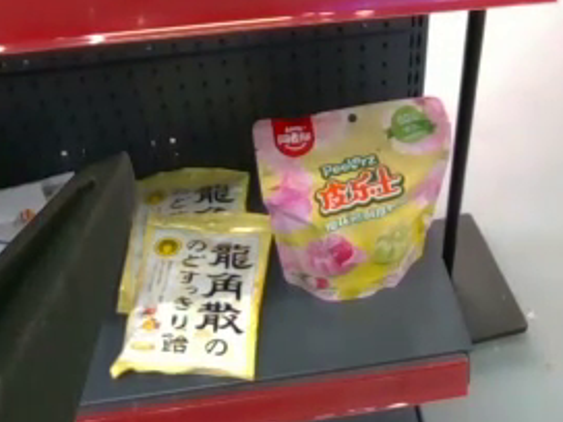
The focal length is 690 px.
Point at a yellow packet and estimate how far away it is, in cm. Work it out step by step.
Pixel: (197, 294)
Edges: (138, 289), (259, 306)
Size in pixels = sqrt((259 - 138)**2 + (306 - 289)**2) = 122 px
Actual size ~ 12.0 cm
Distance = focal length * actual size / size in pixels = 690 * 12.0 / 122 = 67.9 cm
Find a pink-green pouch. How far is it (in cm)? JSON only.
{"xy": [346, 199], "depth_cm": 62.2}
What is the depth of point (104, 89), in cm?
72.6
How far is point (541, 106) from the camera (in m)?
1.728
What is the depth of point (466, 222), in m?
1.455
